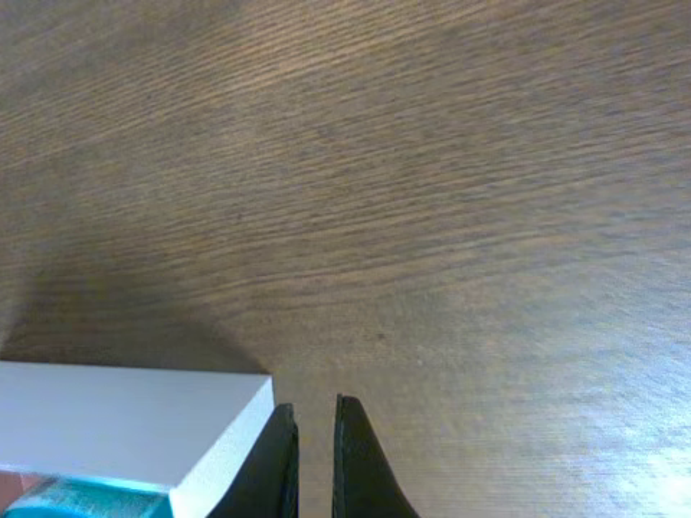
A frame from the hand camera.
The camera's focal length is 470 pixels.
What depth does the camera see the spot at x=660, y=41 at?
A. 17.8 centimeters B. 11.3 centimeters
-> A. 17.8 centimeters
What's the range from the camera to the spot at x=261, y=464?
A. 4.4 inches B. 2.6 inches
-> B. 2.6 inches
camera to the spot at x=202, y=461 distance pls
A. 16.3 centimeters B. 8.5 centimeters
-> A. 16.3 centimeters
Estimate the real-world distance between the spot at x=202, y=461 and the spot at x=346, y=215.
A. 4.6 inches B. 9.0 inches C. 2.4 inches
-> A. 4.6 inches
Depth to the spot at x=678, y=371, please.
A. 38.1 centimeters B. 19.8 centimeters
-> B. 19.8 centimeters
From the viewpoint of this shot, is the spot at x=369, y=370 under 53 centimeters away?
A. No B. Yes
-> B. Yes
